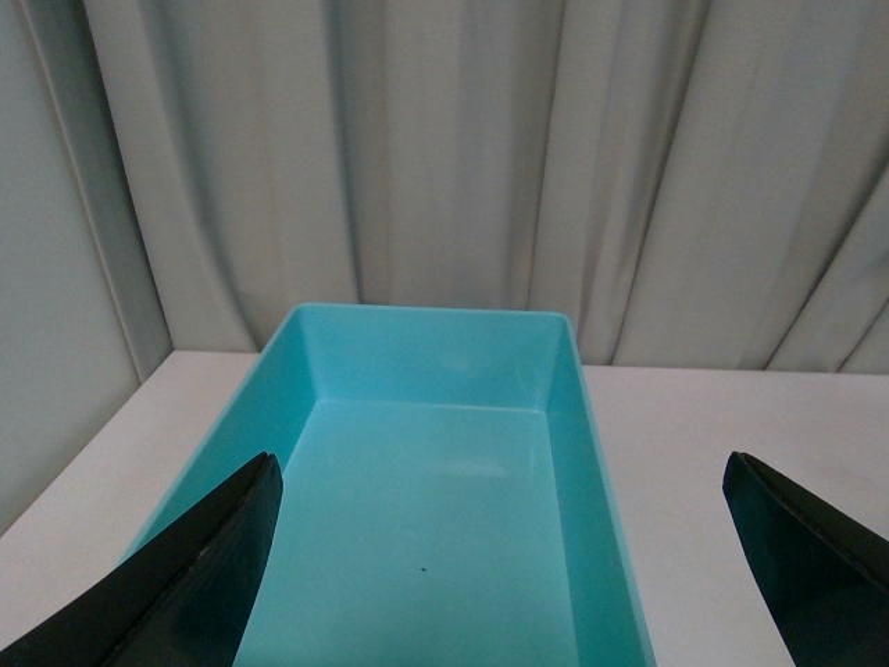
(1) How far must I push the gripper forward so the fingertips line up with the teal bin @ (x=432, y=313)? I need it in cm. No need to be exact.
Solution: Roughly 35 centimeters.
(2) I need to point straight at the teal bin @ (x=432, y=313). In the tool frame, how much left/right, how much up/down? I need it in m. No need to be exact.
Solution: It's 0.02 meters left and 0.15 meters down.
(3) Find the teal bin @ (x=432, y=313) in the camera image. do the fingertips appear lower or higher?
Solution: The fingertips are lower in the camera image.
